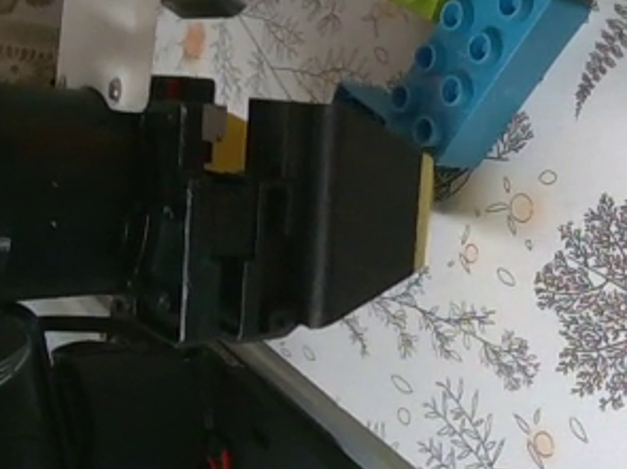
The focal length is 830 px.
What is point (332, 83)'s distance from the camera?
1.080ft

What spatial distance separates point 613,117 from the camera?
0.224m

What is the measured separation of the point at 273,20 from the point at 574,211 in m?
0.180

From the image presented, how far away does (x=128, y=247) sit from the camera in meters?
0.217

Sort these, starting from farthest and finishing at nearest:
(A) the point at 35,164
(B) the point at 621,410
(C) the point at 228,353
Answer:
(C) the point at 228,353 > (B) the point at 621,410 > (A) the point at 35,164

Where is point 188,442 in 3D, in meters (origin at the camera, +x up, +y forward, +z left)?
(-0.089, 0.368, 0.052)

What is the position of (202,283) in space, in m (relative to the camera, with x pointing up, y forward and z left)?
(-0.011, 0.204, 0.026)

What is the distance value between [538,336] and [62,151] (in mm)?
143

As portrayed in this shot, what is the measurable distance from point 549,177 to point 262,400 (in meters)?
0.164

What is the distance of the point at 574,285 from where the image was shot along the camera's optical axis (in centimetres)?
23.6

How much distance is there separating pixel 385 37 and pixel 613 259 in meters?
0.126

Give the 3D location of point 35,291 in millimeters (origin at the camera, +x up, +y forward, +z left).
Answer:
(-14, 213, 67)

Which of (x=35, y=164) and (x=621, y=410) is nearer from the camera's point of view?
(x=35, y=164)

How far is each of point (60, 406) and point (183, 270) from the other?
0.167 meters

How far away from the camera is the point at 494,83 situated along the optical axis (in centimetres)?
23.7

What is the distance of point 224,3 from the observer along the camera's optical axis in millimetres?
223

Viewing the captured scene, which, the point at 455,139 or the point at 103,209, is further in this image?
the point at 455,139

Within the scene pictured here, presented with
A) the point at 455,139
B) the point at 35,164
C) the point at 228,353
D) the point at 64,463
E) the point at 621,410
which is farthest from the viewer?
the point at 228,353

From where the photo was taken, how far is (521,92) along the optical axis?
0.245 m

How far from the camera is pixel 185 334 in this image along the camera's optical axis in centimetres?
20.6

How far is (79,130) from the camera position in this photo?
20.8cm

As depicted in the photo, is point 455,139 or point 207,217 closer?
point 207,217

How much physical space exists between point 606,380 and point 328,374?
130mm
